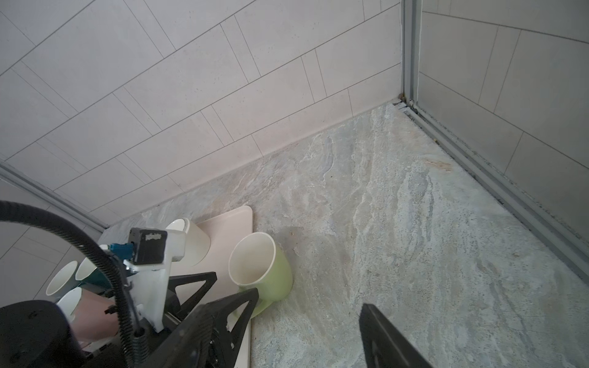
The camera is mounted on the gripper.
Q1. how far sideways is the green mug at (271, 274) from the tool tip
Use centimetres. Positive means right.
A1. -1.4

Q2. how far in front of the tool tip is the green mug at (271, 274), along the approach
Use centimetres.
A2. 15.5

